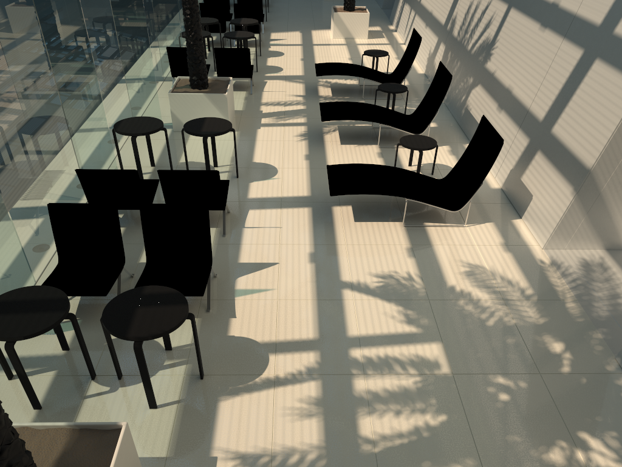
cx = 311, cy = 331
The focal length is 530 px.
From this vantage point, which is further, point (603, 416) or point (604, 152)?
point (604, 152)

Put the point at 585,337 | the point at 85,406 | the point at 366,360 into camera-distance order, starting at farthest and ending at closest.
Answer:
the point at 585,337 → the point at 366,360 → the point at 85,406

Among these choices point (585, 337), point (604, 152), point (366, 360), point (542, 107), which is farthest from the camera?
point (542, 107)

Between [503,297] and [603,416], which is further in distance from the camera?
[503,297]

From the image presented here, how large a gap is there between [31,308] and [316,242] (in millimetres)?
3433

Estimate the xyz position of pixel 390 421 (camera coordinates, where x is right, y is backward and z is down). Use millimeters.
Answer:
(667, -4459, 748)

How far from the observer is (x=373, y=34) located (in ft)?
50.8

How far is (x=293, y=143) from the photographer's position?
9.07m

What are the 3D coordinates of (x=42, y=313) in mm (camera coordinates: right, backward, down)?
(-2151, -4237, -149)

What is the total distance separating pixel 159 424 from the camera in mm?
4386

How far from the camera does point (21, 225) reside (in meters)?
5.54

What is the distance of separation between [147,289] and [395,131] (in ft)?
22.1

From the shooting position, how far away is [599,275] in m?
6.18

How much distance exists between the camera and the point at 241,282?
594cm

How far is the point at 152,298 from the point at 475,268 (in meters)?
3.77

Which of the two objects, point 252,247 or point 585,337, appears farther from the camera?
point 252,247

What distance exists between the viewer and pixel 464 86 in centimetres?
996

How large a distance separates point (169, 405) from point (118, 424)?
38.9 inches

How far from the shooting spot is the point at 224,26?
14286 millimetres

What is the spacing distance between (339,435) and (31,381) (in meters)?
2.78

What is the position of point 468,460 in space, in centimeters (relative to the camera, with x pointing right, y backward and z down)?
(124, -418, 101)

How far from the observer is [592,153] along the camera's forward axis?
5941 mm

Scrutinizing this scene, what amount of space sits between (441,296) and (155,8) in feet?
30.0
